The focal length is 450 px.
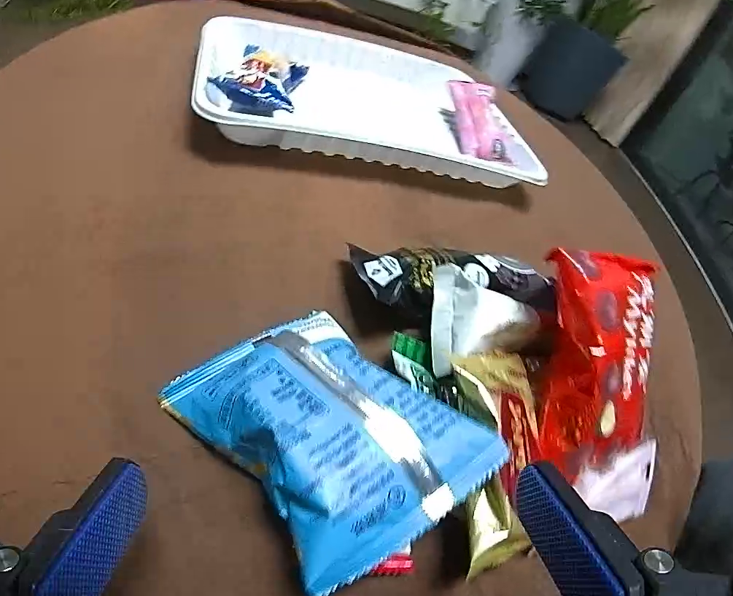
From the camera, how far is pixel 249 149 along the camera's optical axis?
31.7 centimetres

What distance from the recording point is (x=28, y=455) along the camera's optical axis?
15.3cm

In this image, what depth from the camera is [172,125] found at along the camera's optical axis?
12.43 inches

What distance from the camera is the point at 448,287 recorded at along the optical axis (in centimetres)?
22.2

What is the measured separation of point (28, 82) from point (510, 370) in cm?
48.2

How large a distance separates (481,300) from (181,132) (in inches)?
10.10

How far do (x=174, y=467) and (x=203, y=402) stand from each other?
0.033 metres

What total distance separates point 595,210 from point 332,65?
0.345 m

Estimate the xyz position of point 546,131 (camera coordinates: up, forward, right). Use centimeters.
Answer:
(24.6, 59.1, 26.4)

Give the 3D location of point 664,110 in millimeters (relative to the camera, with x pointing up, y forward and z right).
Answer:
(1435, 2596, 2216)

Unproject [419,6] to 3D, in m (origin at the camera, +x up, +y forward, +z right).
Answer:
(1.472, 1.912, 0.289)

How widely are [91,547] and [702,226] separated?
3508 mm

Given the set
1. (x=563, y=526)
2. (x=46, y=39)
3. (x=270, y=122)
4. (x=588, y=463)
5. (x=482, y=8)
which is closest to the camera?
(x=563, y=526)

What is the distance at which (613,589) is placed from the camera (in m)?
0.060

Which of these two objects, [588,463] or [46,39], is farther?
[46,39]

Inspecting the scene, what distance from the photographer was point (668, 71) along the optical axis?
2326mm

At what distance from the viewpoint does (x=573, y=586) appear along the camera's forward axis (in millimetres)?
74

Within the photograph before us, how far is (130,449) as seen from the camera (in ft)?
0.567

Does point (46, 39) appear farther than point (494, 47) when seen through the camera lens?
No

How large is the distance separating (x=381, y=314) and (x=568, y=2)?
2.956m

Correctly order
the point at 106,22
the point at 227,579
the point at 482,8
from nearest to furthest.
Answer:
the point at 227,579 < the point at 106,22 < the point at 482,8

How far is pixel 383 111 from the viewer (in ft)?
1.411
